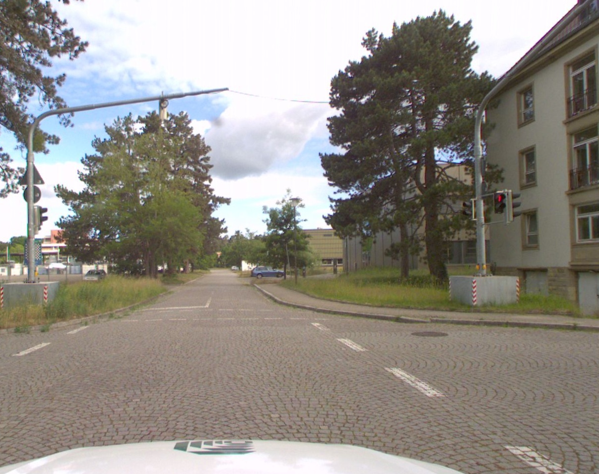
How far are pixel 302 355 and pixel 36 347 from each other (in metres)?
5.19

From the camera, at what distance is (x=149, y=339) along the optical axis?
9.56 meters

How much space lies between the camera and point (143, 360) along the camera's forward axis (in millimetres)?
7338

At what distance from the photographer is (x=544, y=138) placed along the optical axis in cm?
2908

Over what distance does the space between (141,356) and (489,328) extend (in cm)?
823

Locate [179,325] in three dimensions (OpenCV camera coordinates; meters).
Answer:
(-3.17, 2.24, 11.96)

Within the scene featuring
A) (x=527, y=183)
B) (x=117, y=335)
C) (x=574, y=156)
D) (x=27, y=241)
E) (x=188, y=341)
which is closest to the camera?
(x=188, y=341)

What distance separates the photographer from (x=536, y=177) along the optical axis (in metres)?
29.9

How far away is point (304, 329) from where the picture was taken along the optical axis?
37.0 feet

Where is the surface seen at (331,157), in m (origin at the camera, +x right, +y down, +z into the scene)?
(1.69, -5.20, 33.46)

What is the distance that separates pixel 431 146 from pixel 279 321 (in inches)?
793

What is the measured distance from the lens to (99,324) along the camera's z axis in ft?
40.6

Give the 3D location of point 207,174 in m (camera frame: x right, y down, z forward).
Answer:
(-11.31, -7.25, 56.07)

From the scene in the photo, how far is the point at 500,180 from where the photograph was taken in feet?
109

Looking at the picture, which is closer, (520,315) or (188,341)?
(188,341)

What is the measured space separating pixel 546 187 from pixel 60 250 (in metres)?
42.6

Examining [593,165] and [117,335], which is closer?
[117,335]

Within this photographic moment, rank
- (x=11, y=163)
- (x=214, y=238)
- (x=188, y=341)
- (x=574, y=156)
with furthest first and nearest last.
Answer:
(x=214, y=238)
(x=574, y=156)
(x=11, y=163)
(x=188, y=341)

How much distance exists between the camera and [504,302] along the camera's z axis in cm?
1572

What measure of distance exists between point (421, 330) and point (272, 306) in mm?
8083

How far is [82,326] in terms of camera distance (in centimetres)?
1195

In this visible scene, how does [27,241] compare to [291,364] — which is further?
[27,241]

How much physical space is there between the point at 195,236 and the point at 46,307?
30380 millimetres
